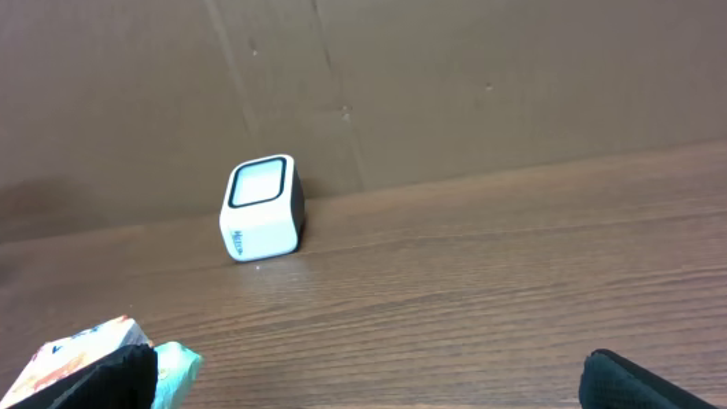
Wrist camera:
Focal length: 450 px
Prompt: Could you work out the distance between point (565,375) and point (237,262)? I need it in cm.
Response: 38.9 centimeters.

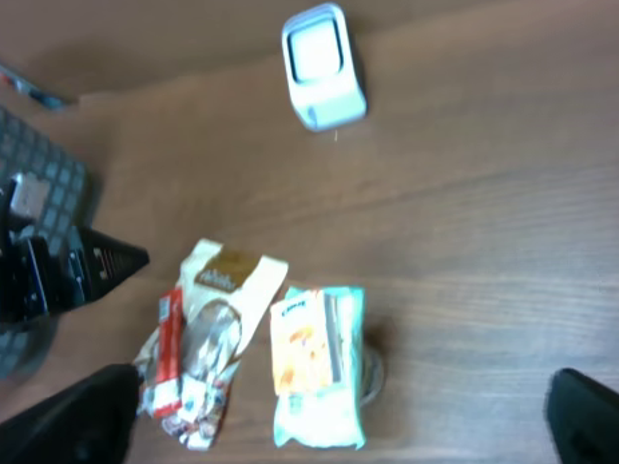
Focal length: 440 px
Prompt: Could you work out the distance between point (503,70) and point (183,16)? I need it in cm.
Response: 48.4 centimeters.

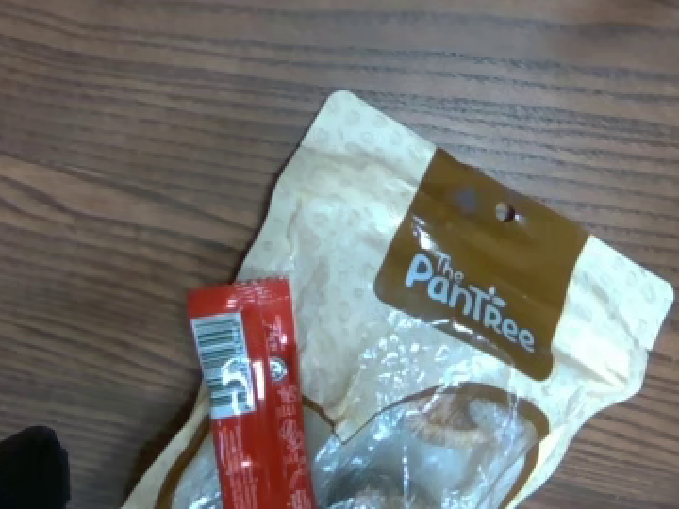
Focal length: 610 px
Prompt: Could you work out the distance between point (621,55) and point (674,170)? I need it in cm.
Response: 5.0 centimeters.

